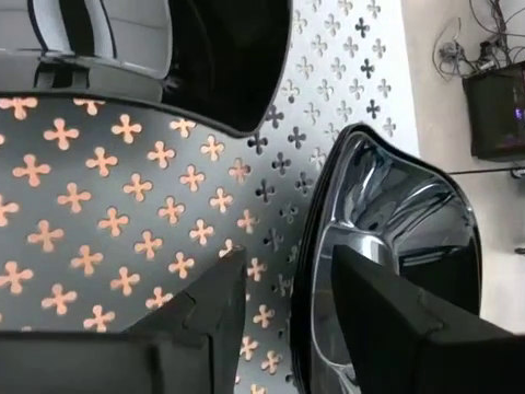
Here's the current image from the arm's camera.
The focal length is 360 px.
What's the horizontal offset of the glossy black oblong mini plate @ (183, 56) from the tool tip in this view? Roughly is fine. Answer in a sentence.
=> Seen from the wrist camera, the glossy black oblong mini plate @ (183, 56) is offset from the fingertips by 3 centimeters left.
